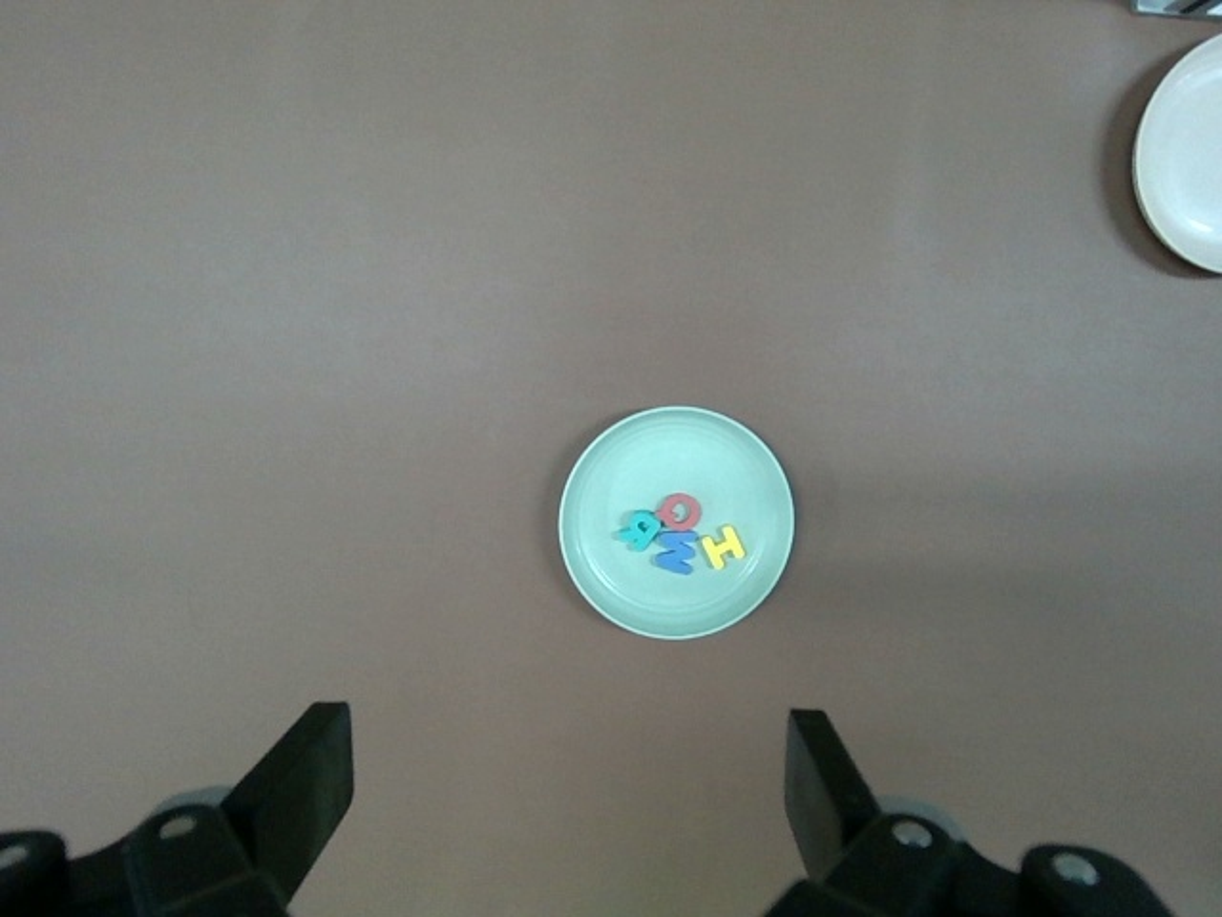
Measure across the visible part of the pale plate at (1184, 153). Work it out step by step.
Actual span ≈ 15.5 cm
Edge pixels: (1176, 62), (1176, 255)
Apparent span = 255 − 62 = 193 px
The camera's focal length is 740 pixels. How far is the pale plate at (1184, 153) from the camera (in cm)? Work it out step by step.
Distance from the camera = focal length × actual span ÷ apparent span = 740 × 15.5 ÷ 193 = 59.4 cm
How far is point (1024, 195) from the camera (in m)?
0.632
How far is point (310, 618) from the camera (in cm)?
64.6
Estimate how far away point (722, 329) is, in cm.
63.3
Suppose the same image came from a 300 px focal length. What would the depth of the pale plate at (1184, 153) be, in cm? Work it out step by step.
Distance from the camera = focal length × actual span ÷ apparent span = 300 × 15.5 ÷ 193 = 24.1 cm
